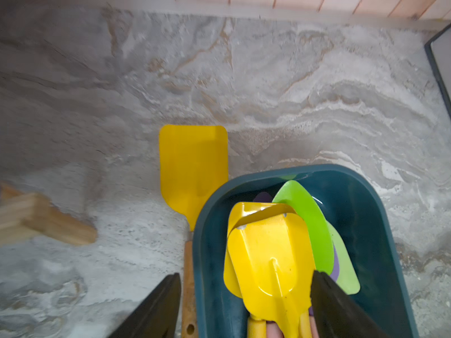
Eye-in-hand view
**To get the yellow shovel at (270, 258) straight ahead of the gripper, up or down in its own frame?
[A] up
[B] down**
B

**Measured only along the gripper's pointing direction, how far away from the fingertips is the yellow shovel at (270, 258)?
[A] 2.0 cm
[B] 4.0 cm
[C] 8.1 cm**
B

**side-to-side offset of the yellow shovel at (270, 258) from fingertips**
Right 1.9 cm.

